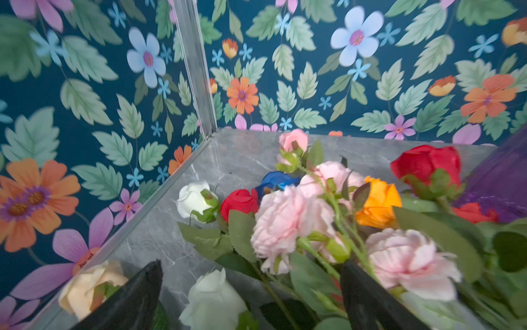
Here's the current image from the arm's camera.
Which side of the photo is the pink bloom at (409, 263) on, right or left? right
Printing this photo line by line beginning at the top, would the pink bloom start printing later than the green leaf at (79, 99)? yes
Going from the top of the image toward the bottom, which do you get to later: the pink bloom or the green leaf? the pink bloom
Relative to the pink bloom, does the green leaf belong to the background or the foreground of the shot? the background
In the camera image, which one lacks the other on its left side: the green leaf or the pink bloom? the green leaf
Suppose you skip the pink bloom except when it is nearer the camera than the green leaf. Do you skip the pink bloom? no
